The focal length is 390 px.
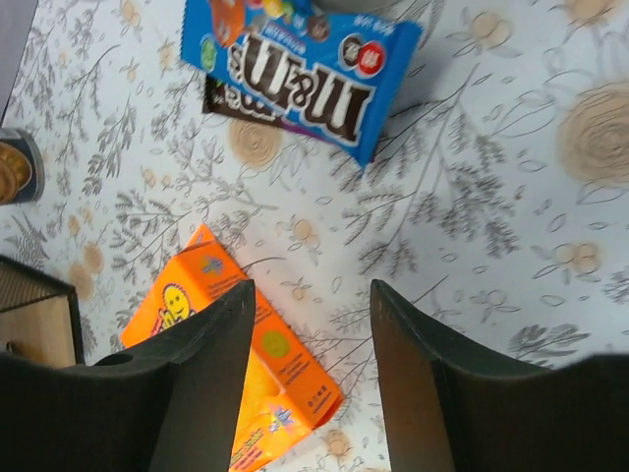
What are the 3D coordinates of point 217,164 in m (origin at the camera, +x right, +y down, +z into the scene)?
(-0.065, -0.051, 0.259)

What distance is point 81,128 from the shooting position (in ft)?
1.07

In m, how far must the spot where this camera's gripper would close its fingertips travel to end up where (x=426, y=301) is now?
0.09

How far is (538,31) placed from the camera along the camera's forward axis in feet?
0.52

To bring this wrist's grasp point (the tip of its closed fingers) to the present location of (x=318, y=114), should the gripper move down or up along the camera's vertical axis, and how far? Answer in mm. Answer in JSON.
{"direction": "up", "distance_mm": 78}

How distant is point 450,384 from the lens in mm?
60

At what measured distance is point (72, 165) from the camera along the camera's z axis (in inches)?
13.55

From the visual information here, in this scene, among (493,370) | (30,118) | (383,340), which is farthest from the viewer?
(30,118)

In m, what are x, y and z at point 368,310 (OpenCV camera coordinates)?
(0.031, 0.041, 0.226)

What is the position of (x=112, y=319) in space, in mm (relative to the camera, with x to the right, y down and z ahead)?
(-192, 75, 364)

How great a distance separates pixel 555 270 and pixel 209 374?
0.16 m

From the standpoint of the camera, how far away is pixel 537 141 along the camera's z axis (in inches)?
6.57

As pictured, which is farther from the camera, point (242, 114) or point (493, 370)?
point (242, 114)

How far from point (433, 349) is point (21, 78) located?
1.452 ft

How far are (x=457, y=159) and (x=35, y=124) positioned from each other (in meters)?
0.38

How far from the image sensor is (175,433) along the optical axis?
6.7cm

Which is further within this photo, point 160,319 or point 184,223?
point 184,223

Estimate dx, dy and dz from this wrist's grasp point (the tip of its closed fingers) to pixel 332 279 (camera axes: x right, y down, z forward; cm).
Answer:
(1.2, 0.5, 8.4)

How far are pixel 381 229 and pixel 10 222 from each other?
43.6cm

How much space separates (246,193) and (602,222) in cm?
19.1

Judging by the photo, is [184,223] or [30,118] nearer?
[184,223]

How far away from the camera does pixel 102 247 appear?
13.68 inches

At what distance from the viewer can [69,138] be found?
0.34m

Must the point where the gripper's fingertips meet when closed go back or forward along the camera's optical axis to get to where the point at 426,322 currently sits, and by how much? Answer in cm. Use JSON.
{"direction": "back", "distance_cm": 4.8}

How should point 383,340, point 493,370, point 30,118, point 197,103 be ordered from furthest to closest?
point 30,118, point 197,103, point 383,340, point 493,370

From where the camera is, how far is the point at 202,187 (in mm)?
270

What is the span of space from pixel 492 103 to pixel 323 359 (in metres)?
0.17
